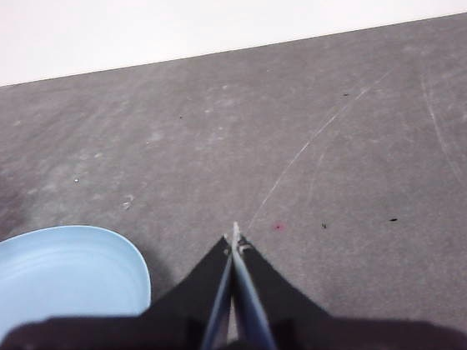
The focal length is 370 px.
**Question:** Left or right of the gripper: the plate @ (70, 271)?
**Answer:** left

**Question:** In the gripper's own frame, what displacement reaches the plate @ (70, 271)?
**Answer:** left 13.1 centimetres, down 11.2 centimetres and forward 14.0 centimetres

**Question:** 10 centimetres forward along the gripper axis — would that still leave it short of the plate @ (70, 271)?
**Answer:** yep

